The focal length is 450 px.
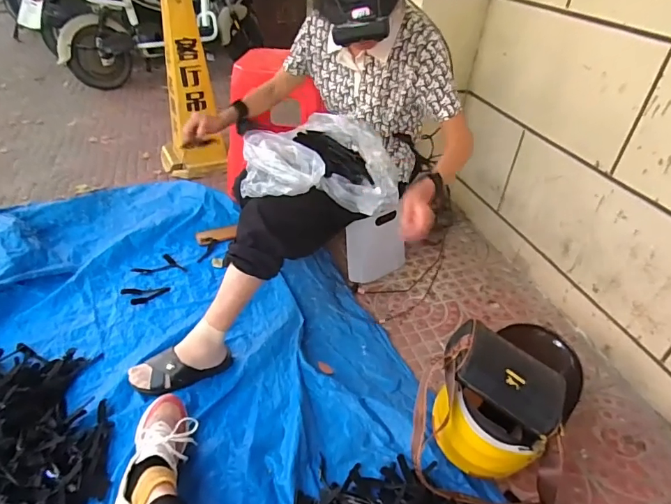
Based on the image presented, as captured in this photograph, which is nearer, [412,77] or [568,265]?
[412,77]

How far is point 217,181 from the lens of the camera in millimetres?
1961

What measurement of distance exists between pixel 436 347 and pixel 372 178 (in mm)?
473

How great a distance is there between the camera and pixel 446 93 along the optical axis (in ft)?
3.301

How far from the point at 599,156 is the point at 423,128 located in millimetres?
445

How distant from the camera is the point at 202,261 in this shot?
1438mm

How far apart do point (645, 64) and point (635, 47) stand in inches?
1.94

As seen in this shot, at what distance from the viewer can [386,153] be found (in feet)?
3.803

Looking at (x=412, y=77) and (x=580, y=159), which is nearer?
(x=412, y=77)

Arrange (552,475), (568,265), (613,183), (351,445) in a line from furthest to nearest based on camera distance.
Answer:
1. (568,265)
2. (613,183)
3. (351,445)
4. (552,475)

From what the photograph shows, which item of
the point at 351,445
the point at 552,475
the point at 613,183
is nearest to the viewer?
the point at 552,475

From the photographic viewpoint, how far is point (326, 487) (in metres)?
0.874

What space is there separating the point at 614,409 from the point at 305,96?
1.307m

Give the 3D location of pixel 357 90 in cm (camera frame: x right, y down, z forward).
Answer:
(5.6, -41.0, 113.5)

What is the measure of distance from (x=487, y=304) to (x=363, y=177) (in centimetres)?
55.1

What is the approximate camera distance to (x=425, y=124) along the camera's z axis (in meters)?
1.224

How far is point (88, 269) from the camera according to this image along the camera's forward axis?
54.07 inches

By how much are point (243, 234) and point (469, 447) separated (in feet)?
2.147

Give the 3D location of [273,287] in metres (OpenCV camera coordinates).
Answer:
(-0.186, 0.108, 1.346)

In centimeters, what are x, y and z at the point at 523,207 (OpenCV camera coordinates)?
(59.1, -13.9, 140.4)

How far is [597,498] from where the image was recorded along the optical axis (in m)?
0.896

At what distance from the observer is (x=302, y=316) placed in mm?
1250

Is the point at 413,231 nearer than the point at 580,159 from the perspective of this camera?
Yes
